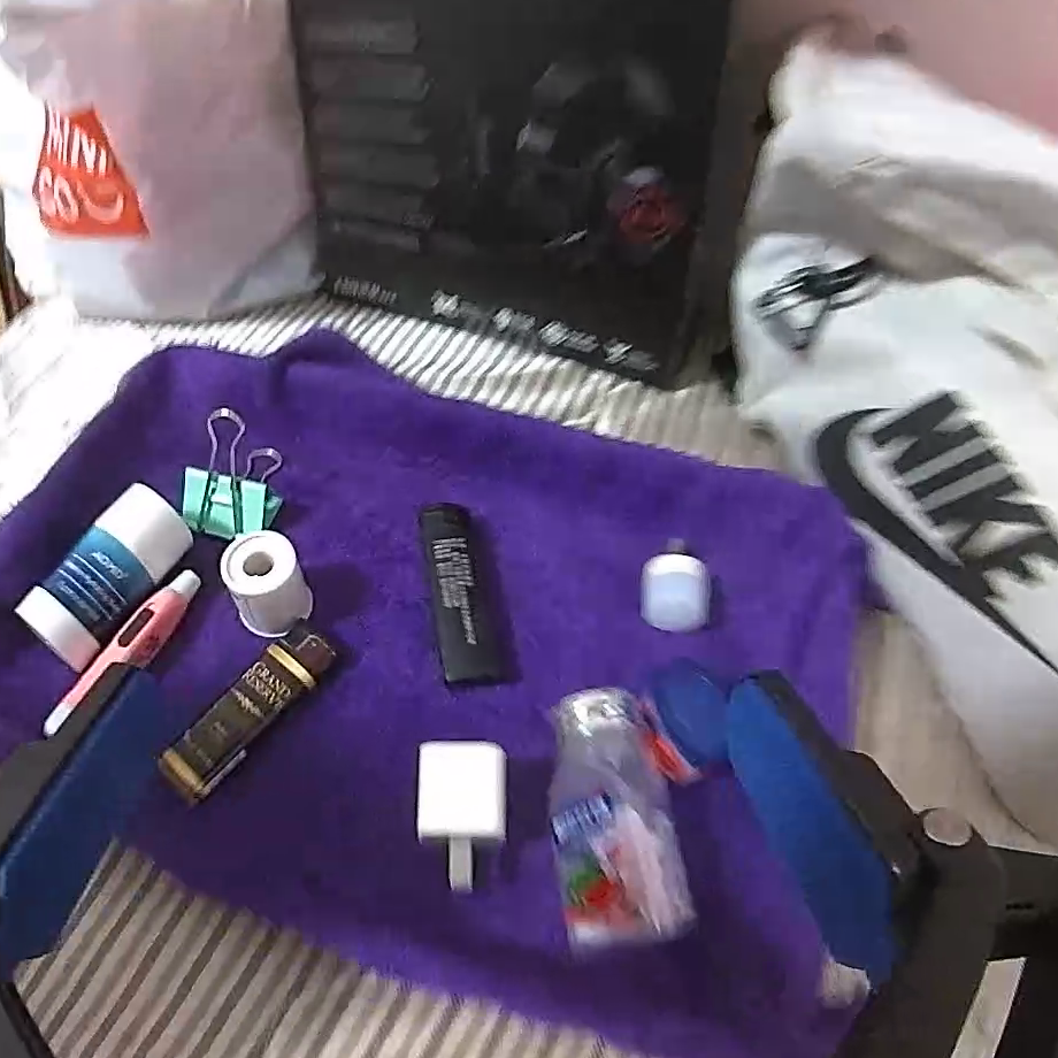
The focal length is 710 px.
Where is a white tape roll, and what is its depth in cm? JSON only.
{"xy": [266, 579], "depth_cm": 24.5}
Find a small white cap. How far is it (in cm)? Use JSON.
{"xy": [676, 590], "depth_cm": 24.6}
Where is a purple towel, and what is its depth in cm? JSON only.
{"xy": [340, 429], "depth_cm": 31.8}
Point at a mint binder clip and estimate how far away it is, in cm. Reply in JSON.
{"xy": [231, 492], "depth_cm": 28.8}
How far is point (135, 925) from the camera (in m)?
0.187
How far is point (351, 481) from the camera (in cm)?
31.2
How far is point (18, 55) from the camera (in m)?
0.237
